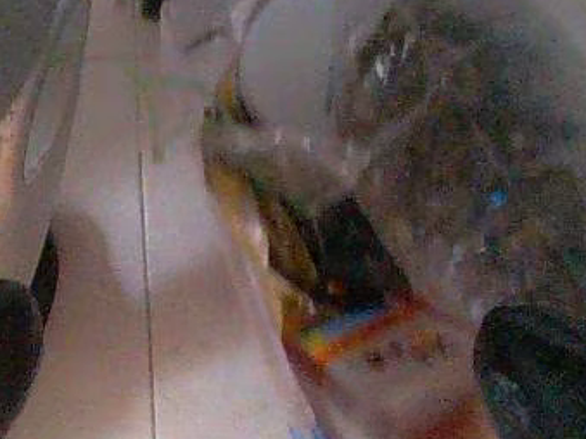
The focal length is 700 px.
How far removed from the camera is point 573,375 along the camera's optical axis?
3.30 inches

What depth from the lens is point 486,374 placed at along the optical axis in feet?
0.34

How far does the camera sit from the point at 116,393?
22.36 inches

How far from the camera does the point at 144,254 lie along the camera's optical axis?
60.0 cm

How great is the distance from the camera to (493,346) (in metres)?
0.10

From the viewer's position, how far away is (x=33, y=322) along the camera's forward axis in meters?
0.10

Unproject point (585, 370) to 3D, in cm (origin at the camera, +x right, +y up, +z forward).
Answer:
(3.3, -1.7, 8.2)

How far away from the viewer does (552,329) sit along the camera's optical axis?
0.09 meters

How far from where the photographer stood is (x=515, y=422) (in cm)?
9.7

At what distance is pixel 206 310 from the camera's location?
23.53 inches
